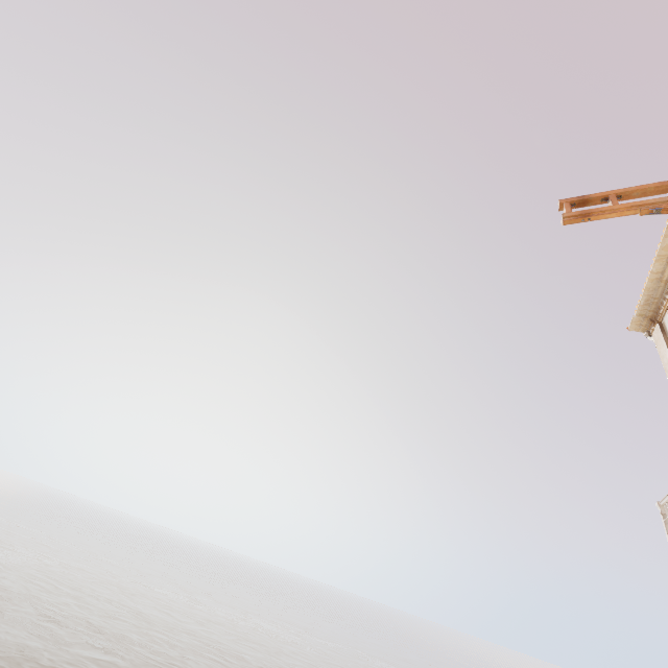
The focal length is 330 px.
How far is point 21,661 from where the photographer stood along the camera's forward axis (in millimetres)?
26625

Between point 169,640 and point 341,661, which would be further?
point 341,661

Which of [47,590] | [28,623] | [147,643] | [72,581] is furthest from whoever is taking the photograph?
[72,581]

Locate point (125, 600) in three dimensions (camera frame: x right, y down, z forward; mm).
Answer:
(-34289, 43914, 55000)

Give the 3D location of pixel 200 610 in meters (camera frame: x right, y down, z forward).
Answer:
(-26.92, 55.84, 67.56)

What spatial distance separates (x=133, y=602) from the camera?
5528cm

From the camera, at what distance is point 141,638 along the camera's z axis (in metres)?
40.7

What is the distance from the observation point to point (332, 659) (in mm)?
65000

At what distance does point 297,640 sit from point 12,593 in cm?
5542

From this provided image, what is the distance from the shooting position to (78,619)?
3966 cm

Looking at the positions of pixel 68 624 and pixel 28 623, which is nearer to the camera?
pixel 28 623

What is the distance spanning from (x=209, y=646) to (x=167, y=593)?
113 feet

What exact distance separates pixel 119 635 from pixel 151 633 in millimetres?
6180

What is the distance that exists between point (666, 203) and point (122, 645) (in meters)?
56.3

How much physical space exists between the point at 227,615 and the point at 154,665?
4527cm

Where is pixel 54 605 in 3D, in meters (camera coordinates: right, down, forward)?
(-34.56, 33.66, 41.34)

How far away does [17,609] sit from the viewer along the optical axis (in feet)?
120

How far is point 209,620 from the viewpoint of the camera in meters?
61.3

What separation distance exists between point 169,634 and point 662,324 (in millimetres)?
63736

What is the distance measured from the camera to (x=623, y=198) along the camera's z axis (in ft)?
29.0

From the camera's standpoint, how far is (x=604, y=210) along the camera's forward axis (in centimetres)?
855

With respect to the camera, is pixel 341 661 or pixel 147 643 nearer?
pixel 147 643

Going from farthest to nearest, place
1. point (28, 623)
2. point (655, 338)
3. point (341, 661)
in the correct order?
point (341, 661), point (28, 623), point (655, 338)
